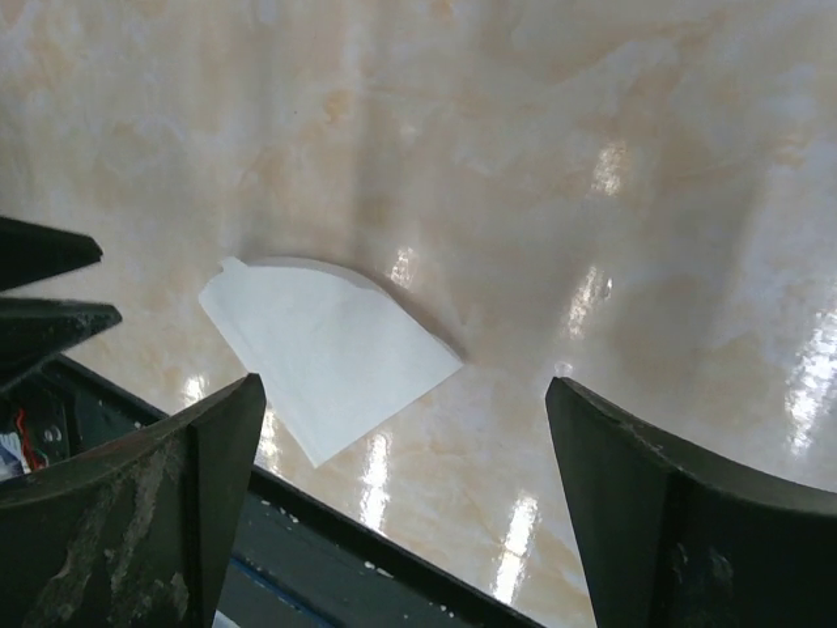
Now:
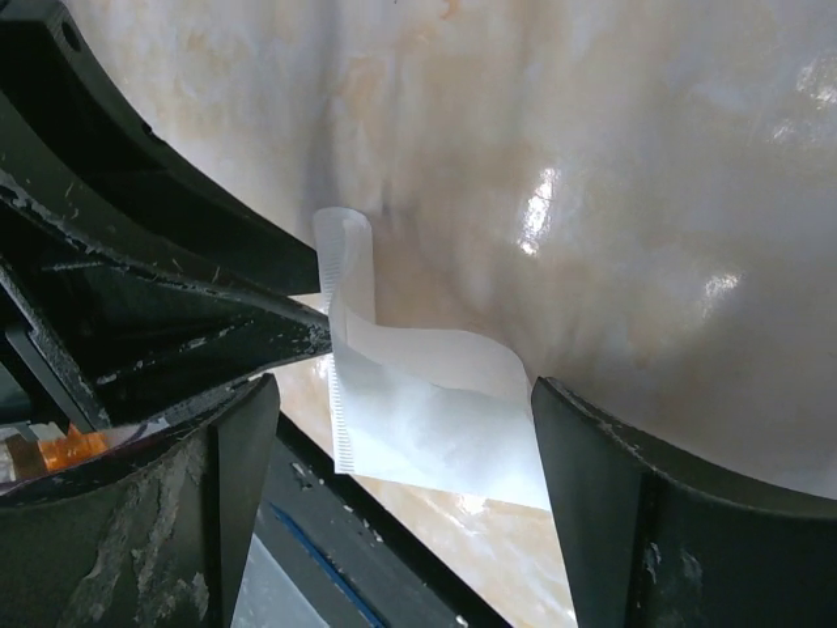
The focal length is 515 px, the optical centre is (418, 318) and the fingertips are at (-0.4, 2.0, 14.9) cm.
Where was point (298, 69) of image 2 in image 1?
[220, 153]
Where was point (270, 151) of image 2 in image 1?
[192, 211]
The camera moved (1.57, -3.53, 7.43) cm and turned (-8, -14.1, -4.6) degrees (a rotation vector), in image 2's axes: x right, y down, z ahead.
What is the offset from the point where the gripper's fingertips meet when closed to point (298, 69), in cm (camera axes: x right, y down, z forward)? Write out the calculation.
In image 1: (220, 153)
Lens distortion: small
With the camera's turn undone = (220, 153) rotated by (8, 14.1, 4.6) degrees = (365, 71)
Parallax in x = 365 − 298 = 67 px
Pixels from centre = 365 − 418 = -53 px
Depth = (focal length × move right − pixels from centre × move ahead) ÷ parallax = (515 × 1.57 − (-53) × 7.43) ÷ 67 = (808.55 − (-393.79)) ÷ 67 = 1202.34 ÷ 67 = 17.9 cm
Right of the camera = (x − centre x) × depth ÷ focal length = (298 − 418) × 17.9 ÷ 515 = -4.2 cm
Down from the camera = (y − centre y) × depth ÷ focal length = (69 − 318) × 17.9 ÷ 515 = -8.7 cm
From the fingertips = (right, down, depth) − fingertips = (-4.2, -8.7, 17.9) − (-0.4, 2.0, 14.9) = (-3.8, -10.7, 3.0) cm
Between the fingers? no
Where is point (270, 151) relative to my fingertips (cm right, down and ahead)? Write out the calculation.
In image 1: (192, 211)
Lens distortion: small
With the camera's turn undone = (192, 211) rotated by (8, 14.1, 4.6) degrees = (337, 131)
Parallax in x = 337 − 270 = 67 px
Pixels from centre = 337 − 418 = -81 px
Depth = (focal length × move right − pixels from centre × move ahead) ÷ parallax = (515 × 1.57 − (-81) × 7.43) ÷ 67 = (808.55 − (-601.83)) ÷ 67 = 1410.38 ÷ 67 = 21.1 cm
Right of the camera = (x − centre x) × depth ÷ focal length = (270 − 418) × 21.1 ÷ 515 = -6.1 cm
Down from the camera = (y − centre y) × depth ÷ focal length = (151 − 318) × 21.1 ÷ 515 = -6.8 cm
From the fingertips = (right, down, depth) − fingertips = (-6.1, -6.8, 21.1) − (-0.4, 2.0, 14.9) = (-5.7, -8.8, 6.2) cm
Between the fingers? no
